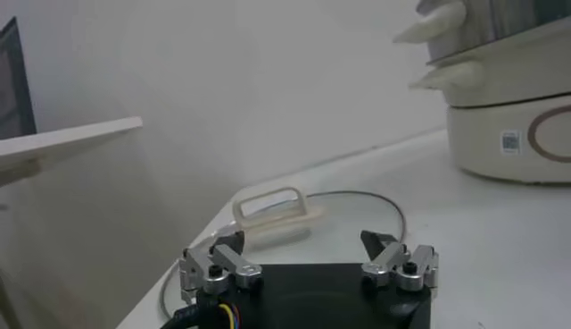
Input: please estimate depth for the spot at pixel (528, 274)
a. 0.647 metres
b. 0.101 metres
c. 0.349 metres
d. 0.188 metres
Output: d.
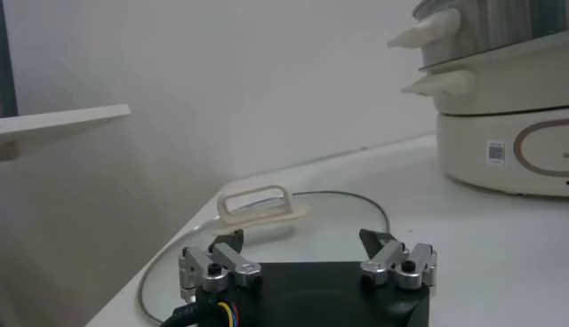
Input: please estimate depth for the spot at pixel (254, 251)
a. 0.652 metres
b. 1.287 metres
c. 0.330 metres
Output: c.
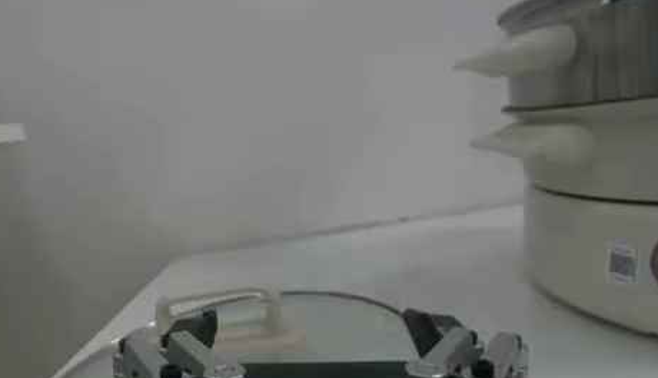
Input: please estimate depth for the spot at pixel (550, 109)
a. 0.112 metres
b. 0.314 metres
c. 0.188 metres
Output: b.
